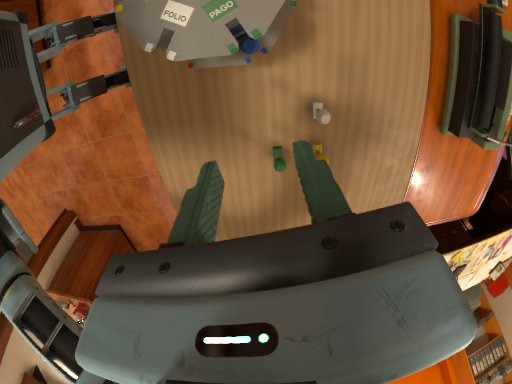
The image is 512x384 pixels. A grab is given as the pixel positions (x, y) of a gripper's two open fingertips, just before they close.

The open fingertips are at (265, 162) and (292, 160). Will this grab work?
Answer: Yes

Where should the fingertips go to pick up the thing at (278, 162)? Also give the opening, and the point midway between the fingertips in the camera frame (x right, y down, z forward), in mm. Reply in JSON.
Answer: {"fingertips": [[275, 173], [283, 143]], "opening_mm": 65, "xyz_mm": [44, -61, 420]}

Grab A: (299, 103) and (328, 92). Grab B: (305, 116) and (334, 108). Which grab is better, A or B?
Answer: B

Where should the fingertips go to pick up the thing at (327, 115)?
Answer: [[310, 120], [329, 104]]

